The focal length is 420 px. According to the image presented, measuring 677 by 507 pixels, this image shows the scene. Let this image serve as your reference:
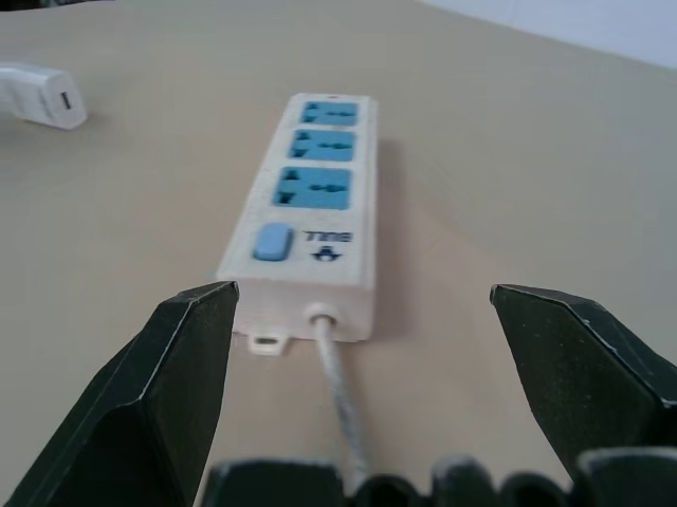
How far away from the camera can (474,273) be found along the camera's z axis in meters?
0.210

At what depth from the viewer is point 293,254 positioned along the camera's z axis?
0.166 metres

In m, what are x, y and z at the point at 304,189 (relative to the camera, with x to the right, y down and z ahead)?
(-0.014, -0.030, 0.200)

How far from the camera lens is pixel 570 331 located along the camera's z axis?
7.3 centimetres

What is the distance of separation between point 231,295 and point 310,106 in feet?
0.667

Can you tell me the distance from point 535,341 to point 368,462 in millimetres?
80

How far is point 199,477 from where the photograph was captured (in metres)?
0.071

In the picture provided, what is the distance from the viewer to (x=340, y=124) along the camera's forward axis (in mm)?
252

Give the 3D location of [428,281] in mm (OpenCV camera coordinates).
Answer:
(47, 14, 204)

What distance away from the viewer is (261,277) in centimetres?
15.6

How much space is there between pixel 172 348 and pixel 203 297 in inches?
0.69

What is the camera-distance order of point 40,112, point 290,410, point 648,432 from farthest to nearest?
point 40,112 > point 290,410 > point 648,432

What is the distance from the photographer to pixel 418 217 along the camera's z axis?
24.3cm

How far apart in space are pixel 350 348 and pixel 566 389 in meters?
0.107

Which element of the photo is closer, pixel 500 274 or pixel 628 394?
pixel 628 394

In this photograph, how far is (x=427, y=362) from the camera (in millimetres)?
169

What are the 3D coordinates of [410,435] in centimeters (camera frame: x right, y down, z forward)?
(2.7, 6.4, 14.5)

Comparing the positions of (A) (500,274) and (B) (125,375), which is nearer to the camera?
(B) (125,375)

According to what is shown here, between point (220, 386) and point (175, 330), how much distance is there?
0.98 inches

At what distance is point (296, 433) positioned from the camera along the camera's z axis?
14.5 centimetres

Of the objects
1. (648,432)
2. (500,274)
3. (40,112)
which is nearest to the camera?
(648,432)

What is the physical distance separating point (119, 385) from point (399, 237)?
0.185 metres
